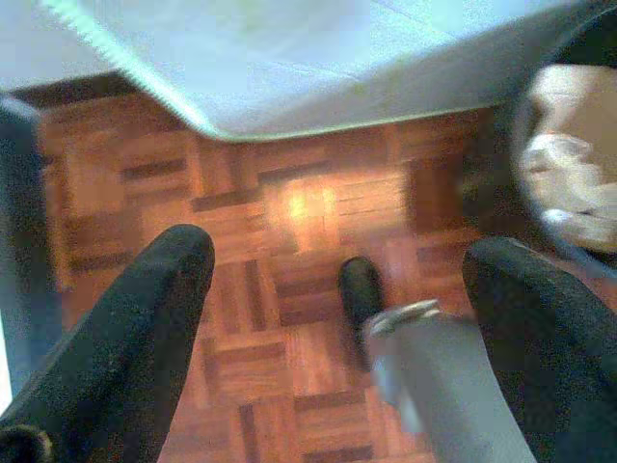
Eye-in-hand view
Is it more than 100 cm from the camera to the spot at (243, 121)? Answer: no
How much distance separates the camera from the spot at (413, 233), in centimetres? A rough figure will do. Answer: 64 cm
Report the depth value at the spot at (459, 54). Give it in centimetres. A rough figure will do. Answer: 42 cm
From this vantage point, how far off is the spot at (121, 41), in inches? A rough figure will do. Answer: 13 in
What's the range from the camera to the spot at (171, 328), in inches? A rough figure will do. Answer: 3 in
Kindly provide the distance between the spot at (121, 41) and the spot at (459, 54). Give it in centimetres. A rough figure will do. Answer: 34 cm
